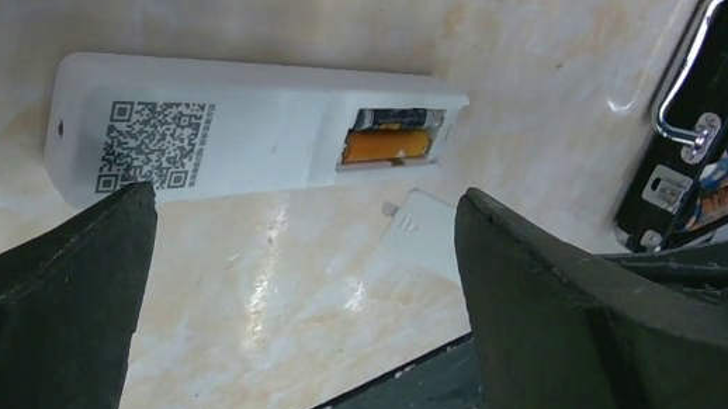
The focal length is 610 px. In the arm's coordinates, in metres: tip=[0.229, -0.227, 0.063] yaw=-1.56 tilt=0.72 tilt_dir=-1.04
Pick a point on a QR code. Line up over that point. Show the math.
QR code: at (155, 138)
Spot straight below the gripper: (234, 150)
Gap right in the image ≈ -0.022 m
Gap up in the image ≈ 0.012 m
Image right, in the arm's axes = (cos(yaw), sin(yaw)) = (cos(-1.56), sin(-1.56)) = (0.011, -1.000)
Image up, in the arm's axes = (-sin(yaw), cos(yaw)) = (1.000, 0.011)
Move = gap right * image right + gap up * image up = -0.022 * (0.011, -1.000) + 0.012 * (1.000, 0.011) = (0.012, 0.022) m
Target = tip + move = (0.229, -0.227) + (0.012, 0.022) = (0.241, -0.205) m
Distance to move = sqrt(0.012^2 + 0.022^2) = 0.025 m
Already lined up (within 0.02 m)? 0.025 >= 0.02, so no
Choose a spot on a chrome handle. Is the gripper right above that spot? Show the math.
Chrome handle: at (697, 138)
Spot straight below the gripper: (234, 150)
Gap right in the image ≈ 0.342 m
Gap up in the image ≈ -0.117 m
Image right, in the arm's axes = (cos(yaw), sin(yaw)) = (cos(-1.56), sin(-1.56)) = (0.011, -1.000)
Image up, in the arm's axes = (-sin(yaw), cos(yaw)) = (1.000, 0.011)
Move = gap right * image right + gap up * image up = 0.342 * (0.011, -1.000) + (-0.117) * (1.000, 0.011) = (-0.113, -0.343) m
Target = tip + move = (0.229, -0.227) + (-0.113, -0.343) = (0.116, -0.570) m
Distance to move = sqrt((-0.113)^2 + (-0.343)^2) = 0.361 m
Lined up (within 0.02 m)? 0.361 >= 0.02, so no
